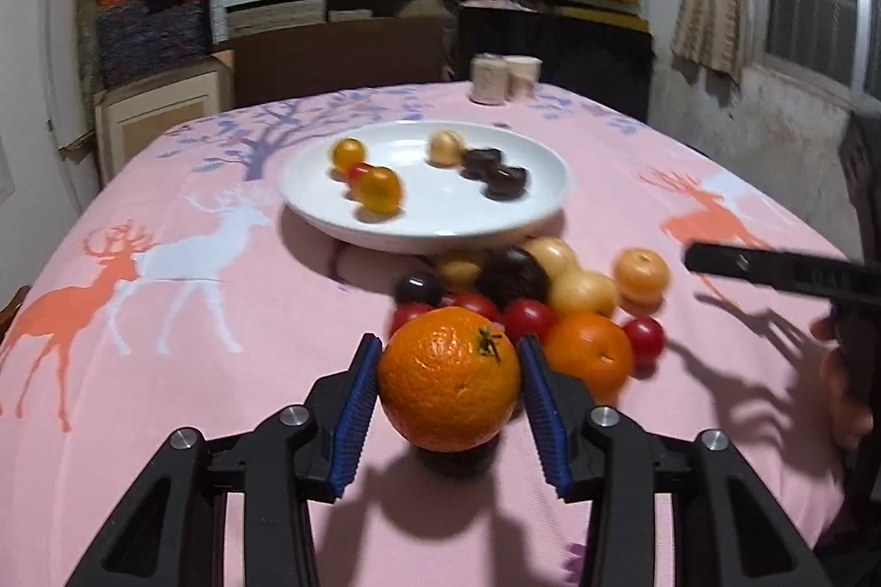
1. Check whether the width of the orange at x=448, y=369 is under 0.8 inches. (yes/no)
No.
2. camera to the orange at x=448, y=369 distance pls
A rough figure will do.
4 inches.
